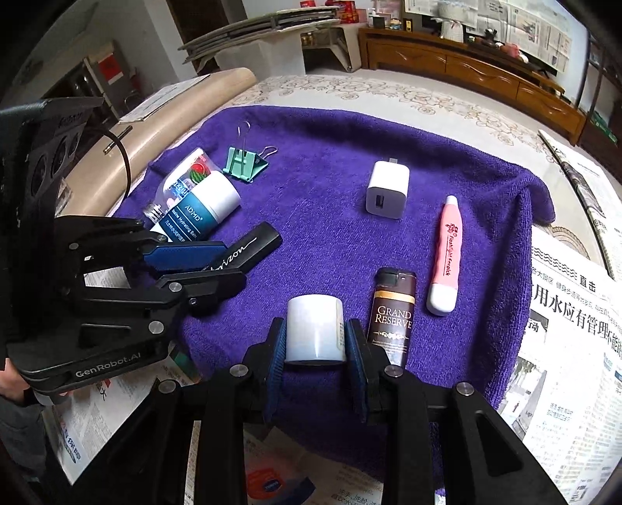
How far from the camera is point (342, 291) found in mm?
138

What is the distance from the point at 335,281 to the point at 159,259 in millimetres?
109

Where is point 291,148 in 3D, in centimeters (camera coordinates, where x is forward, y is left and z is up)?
(21.5, 2.3, 11.5)

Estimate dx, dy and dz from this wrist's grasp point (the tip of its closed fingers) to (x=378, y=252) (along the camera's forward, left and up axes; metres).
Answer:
(0.016, -0.038, 0.044)

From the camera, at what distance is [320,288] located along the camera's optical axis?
141 millimetres

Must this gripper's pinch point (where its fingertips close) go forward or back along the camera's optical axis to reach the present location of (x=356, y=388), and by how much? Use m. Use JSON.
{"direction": "back", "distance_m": 0.047}

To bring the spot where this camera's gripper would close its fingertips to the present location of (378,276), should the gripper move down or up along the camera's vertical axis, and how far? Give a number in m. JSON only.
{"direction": "up", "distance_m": 0.030}

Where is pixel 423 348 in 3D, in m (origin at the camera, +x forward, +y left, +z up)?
(0.114, -0.058, -0.045)

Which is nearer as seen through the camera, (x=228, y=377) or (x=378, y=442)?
(x=228, y=377)

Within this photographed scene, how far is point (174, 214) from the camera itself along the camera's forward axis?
0.148 meters

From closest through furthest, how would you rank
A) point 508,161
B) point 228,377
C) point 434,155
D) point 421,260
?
1. point 228,377
2. point 421,260
3. point 434,155
4. point 508,161

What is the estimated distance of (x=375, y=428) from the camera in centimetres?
9.7

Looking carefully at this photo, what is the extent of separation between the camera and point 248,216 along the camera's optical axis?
179 mm

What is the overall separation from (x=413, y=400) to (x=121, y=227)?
18.3 centimetres

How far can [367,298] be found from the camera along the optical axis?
133 millimetres

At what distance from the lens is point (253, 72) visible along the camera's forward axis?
106.2 centimetres

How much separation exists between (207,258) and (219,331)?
4.9 cm

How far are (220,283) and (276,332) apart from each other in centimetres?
5.4

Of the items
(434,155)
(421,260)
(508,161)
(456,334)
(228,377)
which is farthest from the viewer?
(508,161)

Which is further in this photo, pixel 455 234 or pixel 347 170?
pixel 347 170

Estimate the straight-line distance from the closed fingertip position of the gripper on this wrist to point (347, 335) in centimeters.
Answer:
2.4

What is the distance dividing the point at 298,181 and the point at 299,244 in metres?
0.064

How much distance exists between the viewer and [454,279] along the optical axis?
11.7 cm

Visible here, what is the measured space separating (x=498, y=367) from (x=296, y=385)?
3.96 inches

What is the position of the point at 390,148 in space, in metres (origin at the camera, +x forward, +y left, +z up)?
(0.177, -0.063, 0.098)

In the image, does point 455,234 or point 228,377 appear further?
point 455,234

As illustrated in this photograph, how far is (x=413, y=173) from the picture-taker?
173mm
